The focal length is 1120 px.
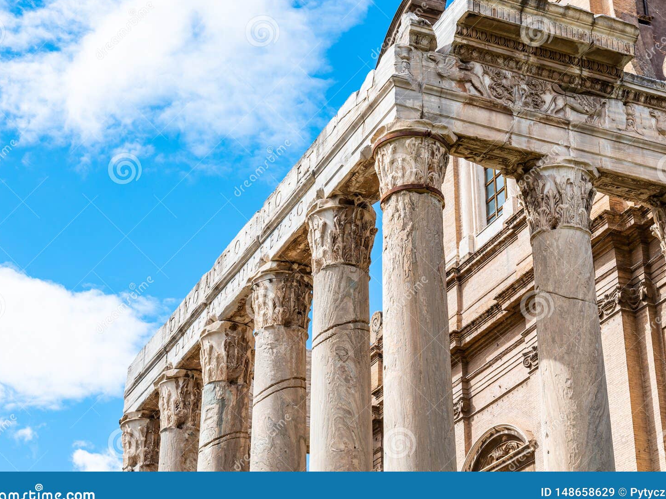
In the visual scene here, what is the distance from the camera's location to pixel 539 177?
17301mm

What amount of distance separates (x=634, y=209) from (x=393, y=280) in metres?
7.67

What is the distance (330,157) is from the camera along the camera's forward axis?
18.9 metres

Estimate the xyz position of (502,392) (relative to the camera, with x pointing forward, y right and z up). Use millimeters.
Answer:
(24588, 3733, -3150)

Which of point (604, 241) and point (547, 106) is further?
point (604, 241)

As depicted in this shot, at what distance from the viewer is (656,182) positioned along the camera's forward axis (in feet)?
59.5

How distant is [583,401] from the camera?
51.0 ft

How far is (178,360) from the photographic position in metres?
24.6

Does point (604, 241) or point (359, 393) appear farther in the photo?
point (604, 241)

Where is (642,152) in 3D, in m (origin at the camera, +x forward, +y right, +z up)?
(18.27, 5.06, 1.58)

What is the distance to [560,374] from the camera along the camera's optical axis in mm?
15797

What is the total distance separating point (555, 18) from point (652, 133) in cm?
258

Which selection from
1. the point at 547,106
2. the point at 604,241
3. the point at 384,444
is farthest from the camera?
the point at 604,241

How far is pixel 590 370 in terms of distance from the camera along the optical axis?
1573 cm

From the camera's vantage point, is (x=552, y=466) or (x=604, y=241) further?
(x=604, y=241)

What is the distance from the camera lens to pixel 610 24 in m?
18.0

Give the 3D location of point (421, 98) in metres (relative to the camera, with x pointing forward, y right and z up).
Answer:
(16.87, 1.34, 2.29)

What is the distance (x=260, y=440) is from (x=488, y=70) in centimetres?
731

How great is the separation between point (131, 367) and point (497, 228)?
9754 mm

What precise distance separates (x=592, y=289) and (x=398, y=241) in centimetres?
303

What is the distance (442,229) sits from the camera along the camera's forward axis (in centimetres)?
1638

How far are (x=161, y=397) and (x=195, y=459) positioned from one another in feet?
5.76

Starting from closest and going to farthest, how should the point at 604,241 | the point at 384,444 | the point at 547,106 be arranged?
the point at 384,444 < the point at 547,106 < the point at 604,241
